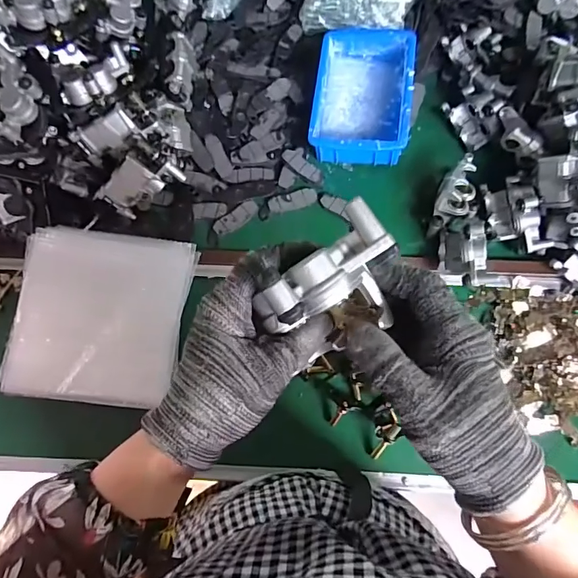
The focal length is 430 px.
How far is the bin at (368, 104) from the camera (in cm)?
64.7
